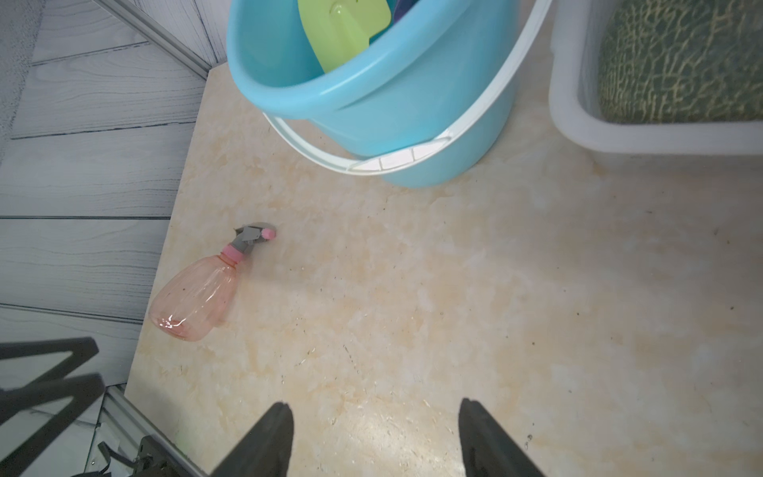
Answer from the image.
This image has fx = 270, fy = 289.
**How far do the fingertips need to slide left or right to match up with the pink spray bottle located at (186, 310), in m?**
0.267 left

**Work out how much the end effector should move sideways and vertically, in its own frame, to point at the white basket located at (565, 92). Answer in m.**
0.104 right, then 0.097 up

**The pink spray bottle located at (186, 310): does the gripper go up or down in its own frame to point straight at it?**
down

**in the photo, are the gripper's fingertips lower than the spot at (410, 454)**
no

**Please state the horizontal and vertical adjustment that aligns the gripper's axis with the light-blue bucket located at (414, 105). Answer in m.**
0.021 right, then 0.091 up

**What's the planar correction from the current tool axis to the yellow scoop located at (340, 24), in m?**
0.030 left, then 0.144 up

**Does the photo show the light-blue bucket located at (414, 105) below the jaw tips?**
no

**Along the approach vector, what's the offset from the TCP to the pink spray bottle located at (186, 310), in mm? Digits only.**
236

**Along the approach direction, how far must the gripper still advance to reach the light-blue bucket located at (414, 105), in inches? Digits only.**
4.4

